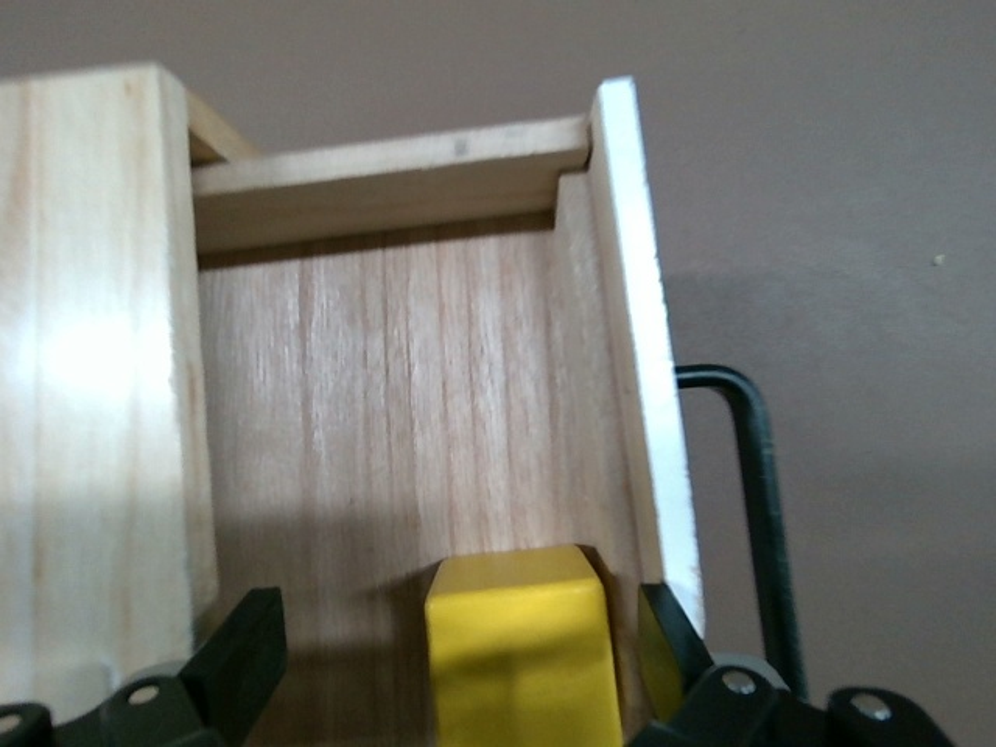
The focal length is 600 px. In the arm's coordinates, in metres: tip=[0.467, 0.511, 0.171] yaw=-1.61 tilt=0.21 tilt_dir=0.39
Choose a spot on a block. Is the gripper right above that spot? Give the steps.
Block: at (517, 621)
Going straight down, the gripper lands at: (462, 595)
Offset right in the image: about 0.015 m
Offset up in the image: about -0.006 m
Image right, in the arm's axes = (cos(yaw), sin(yaw)) = (cos(-1.61), sin(-1.61)) = (-0.039, -0.999)
Image up, in the arm's axes = (-sin(yaw), cos(yaw)) = (0.999, -0.039)
Move = offset right * image right + offset up * image up = 0.015 * (-0.039, -0.999) + (-0.006) * (0.999, -0.039) = (-0.007, -0.015) m
Target = tip + move = (0.467, 0.511) + (-0.007, -0.015) = (0.460, 0.496) m
Length of the move = sqrt((-0.007)^2 + (-0.015)^2) = 0.017 m
Lined up (within 0.02 m)? 0.017 < 0.02, so yes
